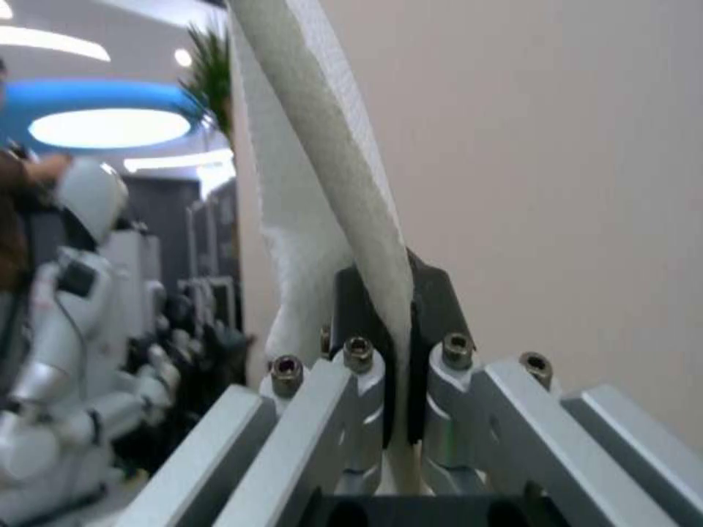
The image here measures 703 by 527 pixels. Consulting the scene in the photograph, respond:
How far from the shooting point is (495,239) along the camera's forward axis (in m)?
0.793

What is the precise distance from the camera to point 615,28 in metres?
0.608

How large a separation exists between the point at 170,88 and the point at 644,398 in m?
4.554

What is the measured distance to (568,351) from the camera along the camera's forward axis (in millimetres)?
693

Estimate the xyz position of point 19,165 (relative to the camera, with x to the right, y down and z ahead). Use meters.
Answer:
(-1.254, -0.279, 1.330)

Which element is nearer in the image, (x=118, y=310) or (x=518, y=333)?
(x=518, y=333)

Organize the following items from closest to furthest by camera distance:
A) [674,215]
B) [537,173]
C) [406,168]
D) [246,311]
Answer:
[674,215] → [537,173] → [406,168] → [246,311]

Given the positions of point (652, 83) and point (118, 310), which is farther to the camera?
point (118, 310)

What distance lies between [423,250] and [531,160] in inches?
11.33

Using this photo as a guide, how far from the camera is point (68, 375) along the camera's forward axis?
0.847 meters

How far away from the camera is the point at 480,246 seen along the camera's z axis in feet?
2.693

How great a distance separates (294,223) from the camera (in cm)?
13.3

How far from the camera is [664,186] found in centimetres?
57.2

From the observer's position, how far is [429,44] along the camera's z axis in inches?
35.19

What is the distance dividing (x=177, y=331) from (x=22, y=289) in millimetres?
623

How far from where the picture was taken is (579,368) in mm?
680

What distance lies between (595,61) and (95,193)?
4.145ft

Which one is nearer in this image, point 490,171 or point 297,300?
point 297,300

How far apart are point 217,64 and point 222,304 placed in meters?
1.010

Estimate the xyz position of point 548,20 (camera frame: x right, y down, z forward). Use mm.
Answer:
(376, -355, 686)

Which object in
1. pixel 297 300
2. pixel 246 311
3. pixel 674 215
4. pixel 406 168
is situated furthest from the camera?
pixel 246 311

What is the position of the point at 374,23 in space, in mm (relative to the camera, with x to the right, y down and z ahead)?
(61, -519, 1016)

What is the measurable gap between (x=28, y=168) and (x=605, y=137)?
72.59 inches
